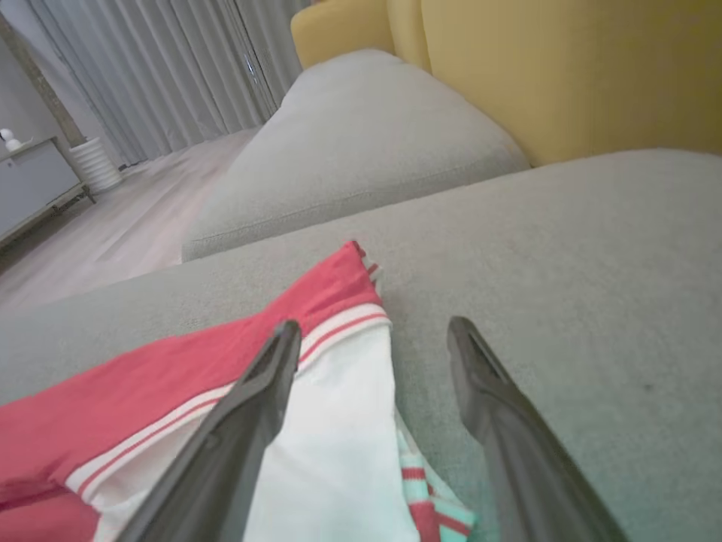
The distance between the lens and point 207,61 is 3.249 meters.
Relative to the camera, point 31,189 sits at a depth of 2.253 meters.
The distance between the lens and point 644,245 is 0.216 meters.
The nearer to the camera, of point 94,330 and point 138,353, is point 138,353.
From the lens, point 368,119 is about 0.720 meters away.
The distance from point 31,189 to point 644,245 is 3.001 meters.
